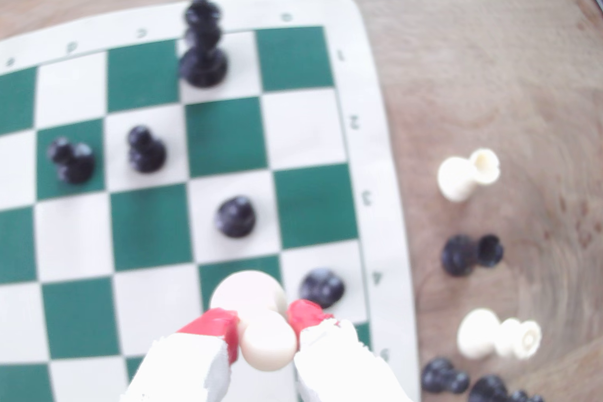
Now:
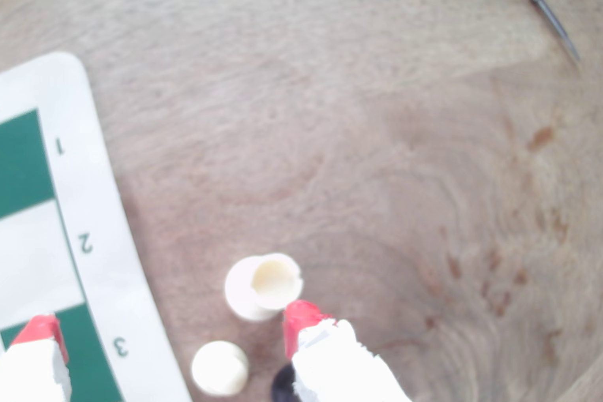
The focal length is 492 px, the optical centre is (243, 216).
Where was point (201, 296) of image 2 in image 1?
[424, 176]
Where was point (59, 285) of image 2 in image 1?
[329, 145]
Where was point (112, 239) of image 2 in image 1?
[374, 124]
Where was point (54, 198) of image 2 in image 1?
[334, 87]
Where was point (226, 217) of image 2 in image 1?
[443, 130]
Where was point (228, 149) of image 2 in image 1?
[447, 89]
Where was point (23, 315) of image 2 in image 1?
[300, 161]
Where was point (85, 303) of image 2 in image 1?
[347, 162]
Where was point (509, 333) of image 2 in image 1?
[588, 263]
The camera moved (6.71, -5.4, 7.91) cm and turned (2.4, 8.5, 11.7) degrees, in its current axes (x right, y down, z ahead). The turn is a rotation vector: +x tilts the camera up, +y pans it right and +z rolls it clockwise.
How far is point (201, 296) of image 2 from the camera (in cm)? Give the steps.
Match in image 1: (424, 176)
Lens distortion: too large to triangulate
Depth ~ 17.0 cm
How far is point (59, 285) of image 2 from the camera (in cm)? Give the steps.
Match in image 1: (329, 145)
Lens distortion: too large to triangulate
Depth ~ 16.1 cm
